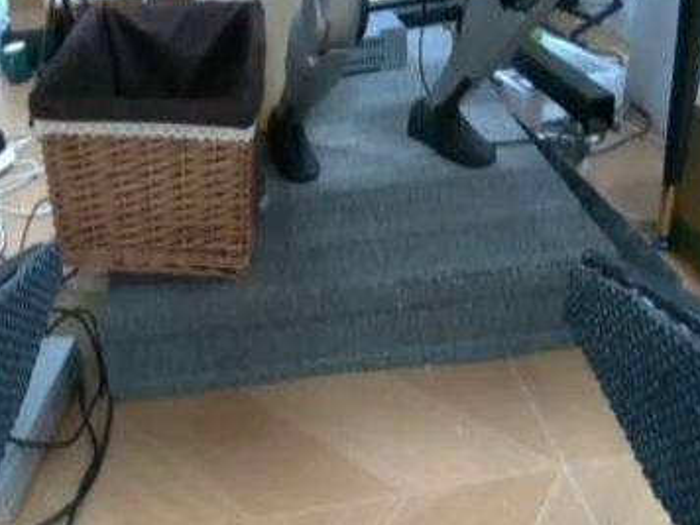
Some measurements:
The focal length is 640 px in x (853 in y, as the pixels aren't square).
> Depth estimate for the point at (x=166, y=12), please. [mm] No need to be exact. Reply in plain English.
It's roughly 1204 mm from the lens.
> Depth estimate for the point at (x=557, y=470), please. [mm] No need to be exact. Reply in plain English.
It's roughly 853 mm from the lens.
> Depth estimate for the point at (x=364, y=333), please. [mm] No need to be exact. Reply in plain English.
It's roughly 971 mm from the lens.
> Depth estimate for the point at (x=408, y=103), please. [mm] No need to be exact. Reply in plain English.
It's roughly 1448 mm from the lens.
